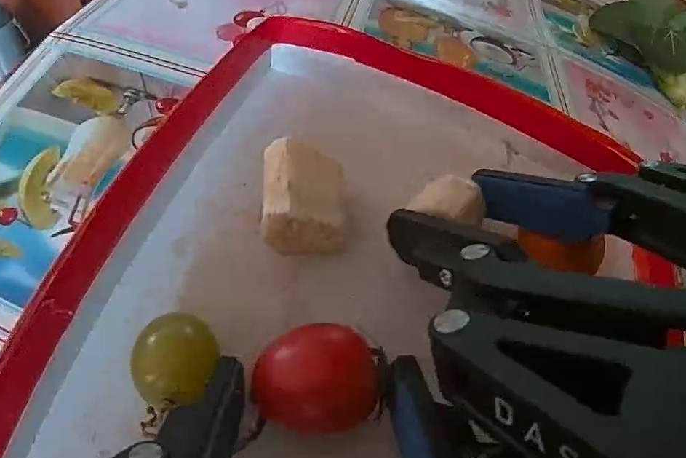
Tell me how far into the scene the red tomato at (x=313, y=381) sits, measured from the camera.
A. 0.19m
B. 0.36m
C. 0.10m
D. 0.68m
C

Can the hand, opened 0.06m, get around the beige chunk at (x=305, y=220)?
A. No
B. Yes
B

